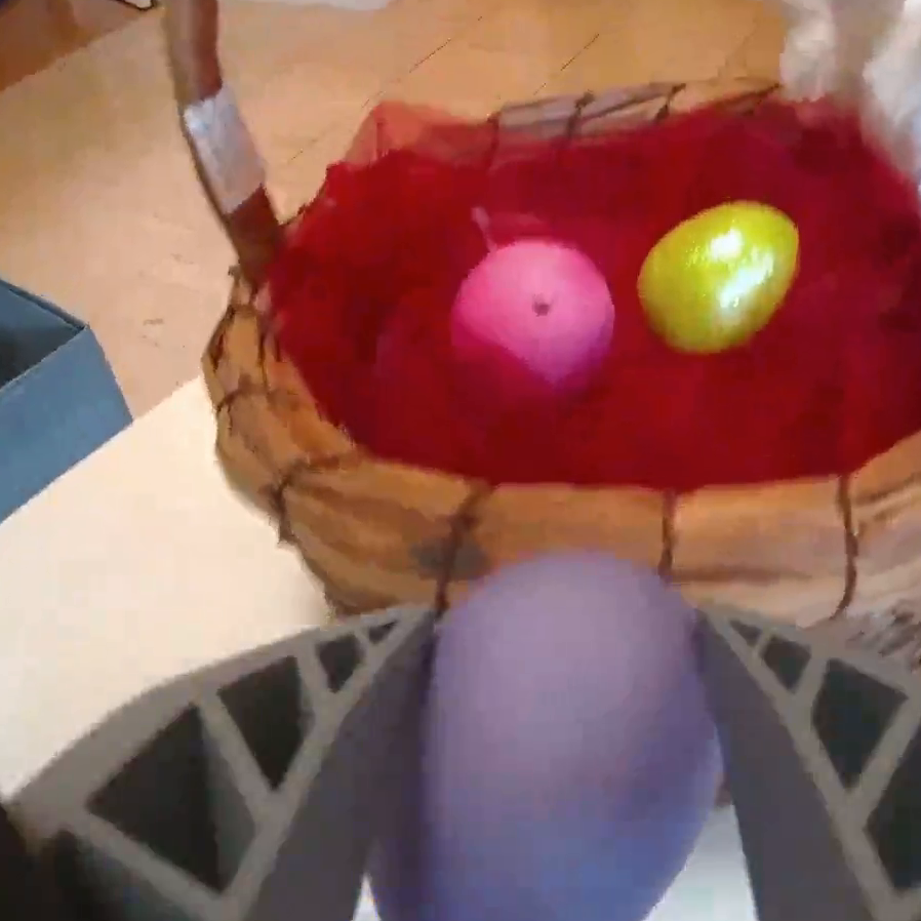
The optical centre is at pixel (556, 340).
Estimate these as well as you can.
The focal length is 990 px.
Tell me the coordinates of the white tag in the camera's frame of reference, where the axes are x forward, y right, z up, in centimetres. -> (25.9, -8.7, 4.5)
